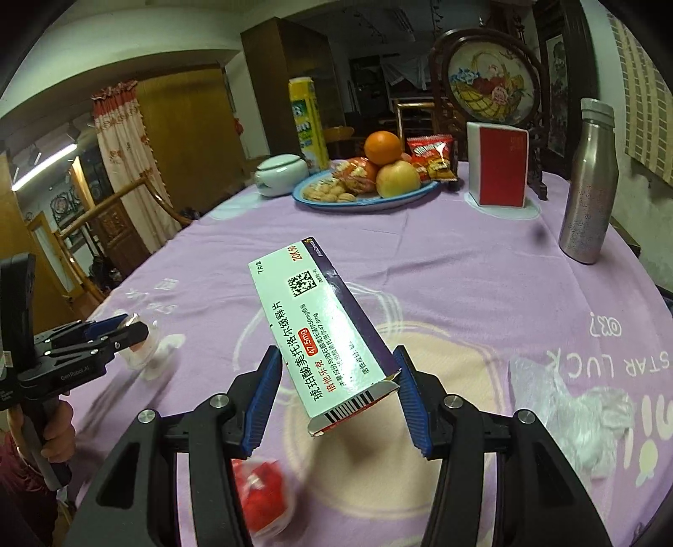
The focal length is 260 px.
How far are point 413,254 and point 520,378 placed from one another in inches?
7.52

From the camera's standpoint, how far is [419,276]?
26.7 centimetres

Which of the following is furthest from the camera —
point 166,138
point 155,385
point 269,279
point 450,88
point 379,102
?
point 379,102

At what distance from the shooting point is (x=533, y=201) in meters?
0.374

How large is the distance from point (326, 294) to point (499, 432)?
0.097 meters

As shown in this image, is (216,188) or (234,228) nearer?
(234,228)

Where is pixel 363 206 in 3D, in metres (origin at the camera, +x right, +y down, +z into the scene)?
(0.041, -0.132, 0.410)

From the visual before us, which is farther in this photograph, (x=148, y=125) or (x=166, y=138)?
(x=166, y=138)

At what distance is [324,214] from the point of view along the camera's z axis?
1.444 ft

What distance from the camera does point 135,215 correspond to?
1.352 m

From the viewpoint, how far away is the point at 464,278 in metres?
0.252

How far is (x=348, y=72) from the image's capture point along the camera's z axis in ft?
12.412

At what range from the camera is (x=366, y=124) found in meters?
3.418

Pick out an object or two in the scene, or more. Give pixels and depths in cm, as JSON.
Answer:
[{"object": "red cup", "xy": [261, 497], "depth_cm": 10.3}, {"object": "medicine box", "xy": [320, 337], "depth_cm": 11.3}]

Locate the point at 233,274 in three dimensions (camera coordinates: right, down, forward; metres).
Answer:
(-0.147, -0.017, 0.343)

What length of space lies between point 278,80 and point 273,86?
81mm

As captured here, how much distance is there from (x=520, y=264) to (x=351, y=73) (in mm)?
5453

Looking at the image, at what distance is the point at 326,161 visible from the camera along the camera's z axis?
24.62 inches
